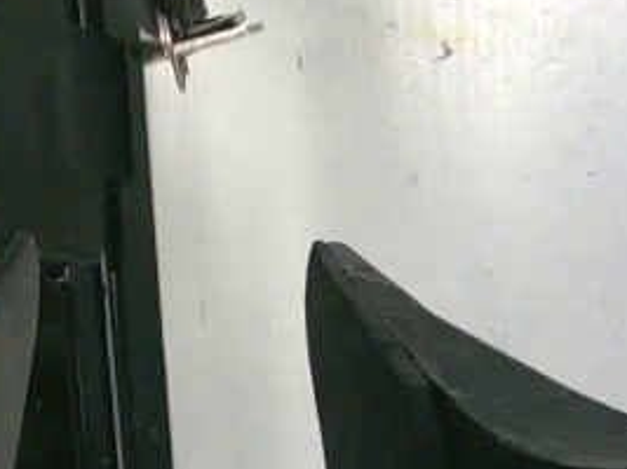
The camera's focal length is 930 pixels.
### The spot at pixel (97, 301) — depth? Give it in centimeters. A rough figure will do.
34 cm

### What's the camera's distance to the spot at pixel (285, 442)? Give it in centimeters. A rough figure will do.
35 cm

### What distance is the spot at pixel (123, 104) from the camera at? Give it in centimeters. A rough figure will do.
33 cm

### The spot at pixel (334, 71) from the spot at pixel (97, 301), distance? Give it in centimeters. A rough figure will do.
12 cm

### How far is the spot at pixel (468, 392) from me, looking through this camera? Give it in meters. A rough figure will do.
0.09 m

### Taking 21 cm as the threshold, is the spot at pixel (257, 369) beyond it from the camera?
Yes

